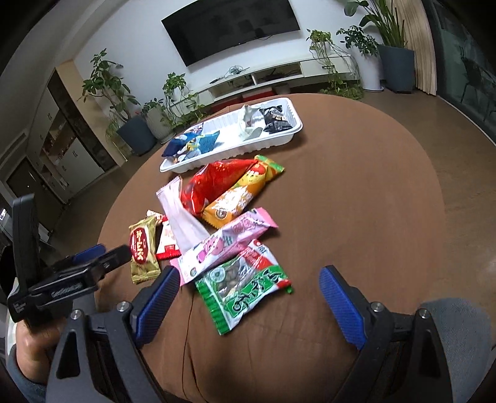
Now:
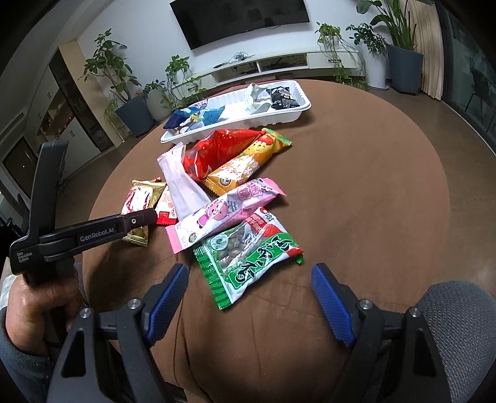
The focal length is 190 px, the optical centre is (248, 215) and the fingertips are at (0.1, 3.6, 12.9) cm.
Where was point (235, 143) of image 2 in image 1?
[229, 174]
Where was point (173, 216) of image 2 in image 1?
[178, 248]
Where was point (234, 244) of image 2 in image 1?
[231, 276]
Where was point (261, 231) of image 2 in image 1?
[255, 263]
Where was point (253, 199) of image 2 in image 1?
[247, 232]
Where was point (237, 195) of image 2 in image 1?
[231, 230]
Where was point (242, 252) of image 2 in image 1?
[239, 283]
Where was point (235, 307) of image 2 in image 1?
[233, 333]
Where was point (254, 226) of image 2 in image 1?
[248, 259]
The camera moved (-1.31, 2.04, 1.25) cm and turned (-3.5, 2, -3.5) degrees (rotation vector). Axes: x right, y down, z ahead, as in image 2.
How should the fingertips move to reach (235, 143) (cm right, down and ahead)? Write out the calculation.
Same point in image 1: (229, 174)
Lens distortion: too large to triangulate
Estimated depth ≈ 22.0 cm
Right of the camera ≈ -1.6 cm
Down from the camera ≈ -8.7 cm
From the fingertips = (right, down, depth) − fingertips = (-1.6, -8.7, 22.0) − (0.1, 3.6, 12.9) = (-1.7, -12.3, 9.1) cm
Between the fingers? no
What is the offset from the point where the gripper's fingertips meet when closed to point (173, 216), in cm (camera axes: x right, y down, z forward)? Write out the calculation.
Same point in image 1: (178, 248)
Lens distortion: too large to triangulate
Estimated depth ≈ 20.9 cm
Right of the camera ≈ -8.7 cm
Down from the camera ≈ 0.2 cm
From the fingertips = (right, down, depth) − fingertips = (-8.7, 0.2, 20.9) − (0.1, 3.6, 12.9) = (-8.8, -3.4, 8.0) cm
Between the fingers? no
